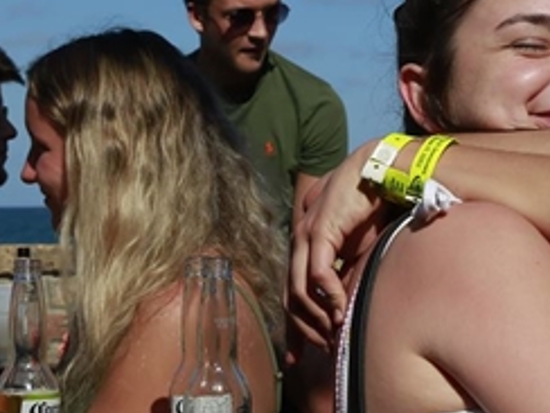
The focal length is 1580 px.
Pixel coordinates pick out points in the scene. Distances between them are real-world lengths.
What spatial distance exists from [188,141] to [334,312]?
4.20 ft

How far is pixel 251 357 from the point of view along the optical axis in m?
3.17

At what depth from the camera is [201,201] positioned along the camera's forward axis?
3.33m

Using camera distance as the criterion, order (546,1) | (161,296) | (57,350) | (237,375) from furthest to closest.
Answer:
(57,350) → (161,296) → (237,375) → (546,1)

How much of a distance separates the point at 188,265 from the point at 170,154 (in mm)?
702

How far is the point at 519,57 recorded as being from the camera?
2113mm

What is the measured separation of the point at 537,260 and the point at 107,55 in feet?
6.09

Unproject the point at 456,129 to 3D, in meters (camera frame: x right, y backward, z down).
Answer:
(0.25, -2.19, -0.11)

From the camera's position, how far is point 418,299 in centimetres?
176

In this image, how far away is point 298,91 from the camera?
6301 mm

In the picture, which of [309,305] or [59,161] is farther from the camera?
[59,161]

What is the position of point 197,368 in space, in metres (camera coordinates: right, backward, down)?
(-0.13, -2.60, 0.27)

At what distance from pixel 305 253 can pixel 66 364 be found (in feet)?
3.98

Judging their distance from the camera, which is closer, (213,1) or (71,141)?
(71,141)

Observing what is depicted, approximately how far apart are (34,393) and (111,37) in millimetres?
1018

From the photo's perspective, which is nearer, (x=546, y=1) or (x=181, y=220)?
(x=546, y=1)

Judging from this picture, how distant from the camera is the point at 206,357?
8.51 ft

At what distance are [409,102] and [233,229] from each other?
117 centimetres

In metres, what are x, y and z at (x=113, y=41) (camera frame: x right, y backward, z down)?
(-0.35, -3.45, -0.36)

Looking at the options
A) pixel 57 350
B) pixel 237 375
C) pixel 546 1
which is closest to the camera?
pixel 546 1

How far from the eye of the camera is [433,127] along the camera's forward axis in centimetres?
223

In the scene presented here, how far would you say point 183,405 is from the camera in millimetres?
2586

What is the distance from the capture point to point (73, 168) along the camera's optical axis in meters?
3.34
